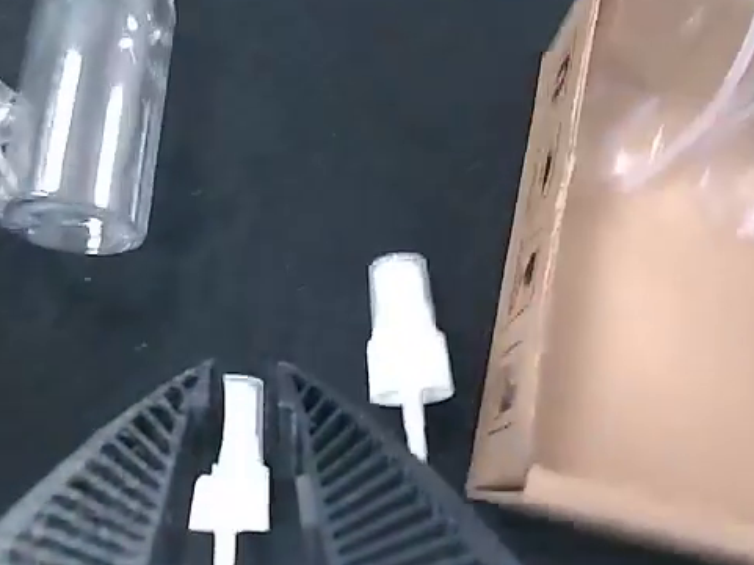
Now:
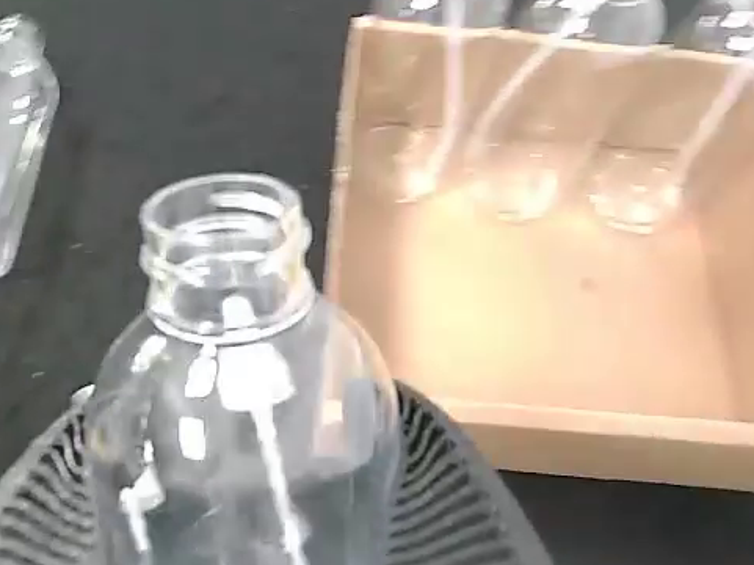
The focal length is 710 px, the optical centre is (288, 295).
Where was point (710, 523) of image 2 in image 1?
out of view
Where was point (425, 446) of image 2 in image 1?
on the gripper
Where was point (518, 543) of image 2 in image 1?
on the gripper
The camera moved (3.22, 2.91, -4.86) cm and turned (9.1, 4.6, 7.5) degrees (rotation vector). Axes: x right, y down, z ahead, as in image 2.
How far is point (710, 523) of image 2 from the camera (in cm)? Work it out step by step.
Match in image 1: out of view, so can't triangulate
Depth by eye ≈ 23.4 cm
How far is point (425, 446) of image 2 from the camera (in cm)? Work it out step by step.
Match in image 1: it moves with the camera, so can't triangulate
Depth by eye ≈ 10.6 cm
